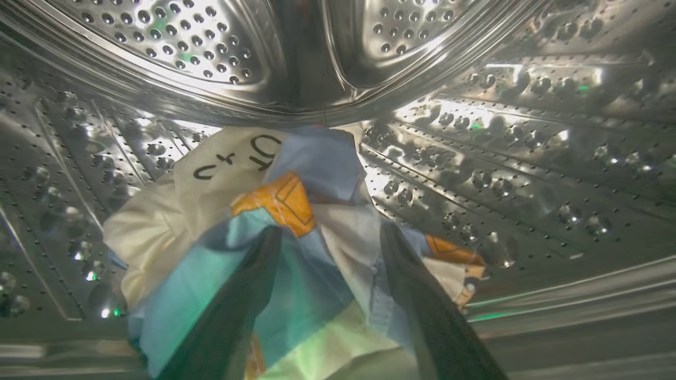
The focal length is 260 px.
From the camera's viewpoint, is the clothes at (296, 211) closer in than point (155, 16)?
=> yes
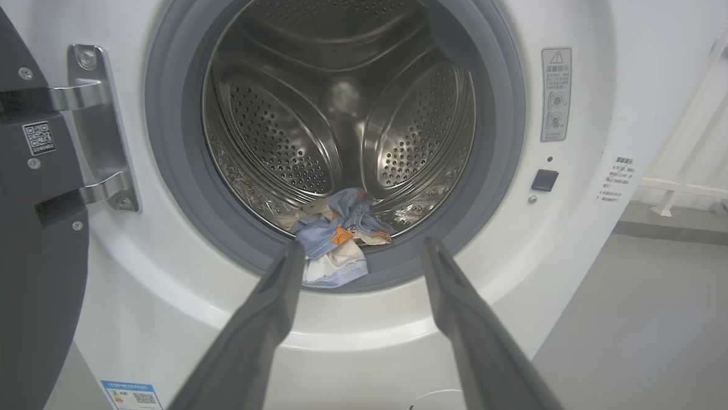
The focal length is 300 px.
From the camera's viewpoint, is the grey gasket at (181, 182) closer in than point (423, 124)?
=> yes
